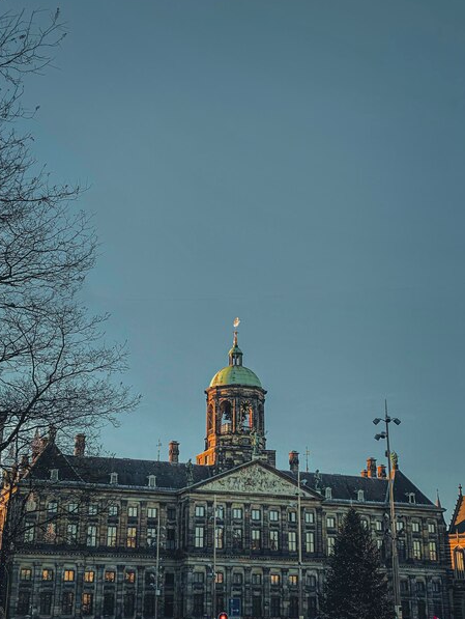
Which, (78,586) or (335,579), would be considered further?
(78,586)

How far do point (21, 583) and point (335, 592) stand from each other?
35.6 metres

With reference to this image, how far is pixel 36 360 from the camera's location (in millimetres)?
16226

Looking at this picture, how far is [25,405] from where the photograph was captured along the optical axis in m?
17.2

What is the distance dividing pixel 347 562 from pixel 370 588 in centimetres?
272

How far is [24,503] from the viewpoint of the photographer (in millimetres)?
19507

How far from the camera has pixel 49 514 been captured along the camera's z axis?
78.0m

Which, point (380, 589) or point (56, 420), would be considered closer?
point (56, 420)

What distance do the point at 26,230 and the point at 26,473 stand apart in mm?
8640

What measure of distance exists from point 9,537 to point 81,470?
8.78 feet

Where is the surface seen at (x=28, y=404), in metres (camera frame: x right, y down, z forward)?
(-4.37, 2.04, 17.13)

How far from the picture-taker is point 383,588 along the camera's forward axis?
178 ft

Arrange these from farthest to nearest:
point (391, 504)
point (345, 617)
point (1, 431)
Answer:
point (345, 617) > point (391, 504) > point (1, 431)

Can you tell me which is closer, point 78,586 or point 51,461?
point 51,461

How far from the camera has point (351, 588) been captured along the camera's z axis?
178ft

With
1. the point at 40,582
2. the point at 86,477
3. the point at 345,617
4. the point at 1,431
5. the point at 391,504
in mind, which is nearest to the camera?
the point at 1,431

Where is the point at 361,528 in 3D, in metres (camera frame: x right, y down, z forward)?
(9.38, 15.83, 57.88)

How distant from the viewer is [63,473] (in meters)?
25.4

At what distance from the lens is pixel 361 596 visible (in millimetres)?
53658

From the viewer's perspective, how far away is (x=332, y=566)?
5722cm

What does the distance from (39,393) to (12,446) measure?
210cm

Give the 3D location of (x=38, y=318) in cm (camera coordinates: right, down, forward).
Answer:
(-375, 18, 1550)

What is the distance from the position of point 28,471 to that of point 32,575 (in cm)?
6388
